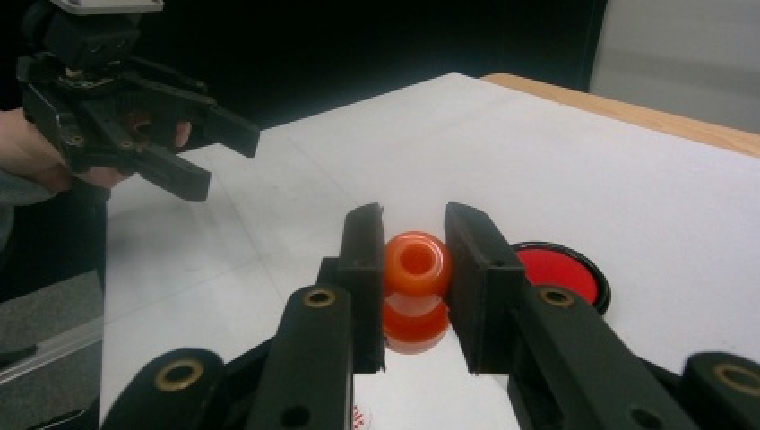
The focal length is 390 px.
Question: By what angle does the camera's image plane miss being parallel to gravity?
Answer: 35°

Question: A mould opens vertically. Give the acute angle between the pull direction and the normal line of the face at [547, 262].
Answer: 0°

